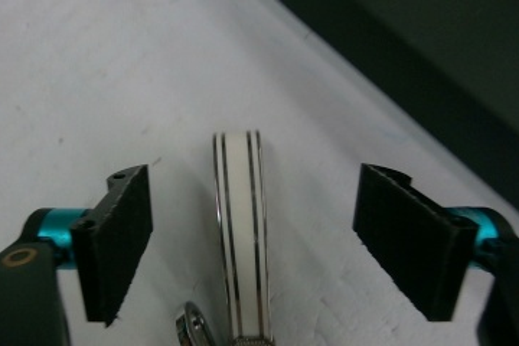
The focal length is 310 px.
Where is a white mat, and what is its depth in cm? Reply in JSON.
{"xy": [23, 94], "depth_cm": 14.3}
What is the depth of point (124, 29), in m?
0.148
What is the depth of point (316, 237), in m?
0.120
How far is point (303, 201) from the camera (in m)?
0.124
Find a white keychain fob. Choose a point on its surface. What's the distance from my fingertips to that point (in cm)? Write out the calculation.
Where the fingertips would meet: at (244, 196), depth ≈ 11.2 cm
White keychain fob: at (242, 232), depth ≈ 11.4 cm
Forward = object depth - fingertip depth = 11.4 - 11.2 = 0.2 cm
Right of the fingertips ≈ 0.0 cm
Down from the fingertips ≈ 1.3 cm
Total distance = √(forward² + right² + down²) = √(0.2² + 0.0² + 1.3²) = 1.3 cm
